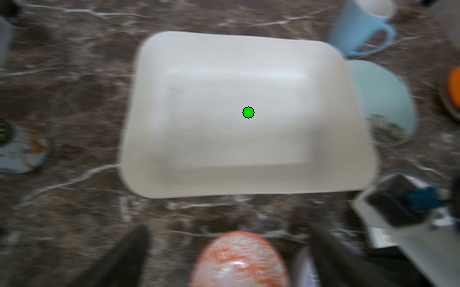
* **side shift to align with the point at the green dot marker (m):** right: 0.05
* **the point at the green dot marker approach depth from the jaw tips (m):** 0.26
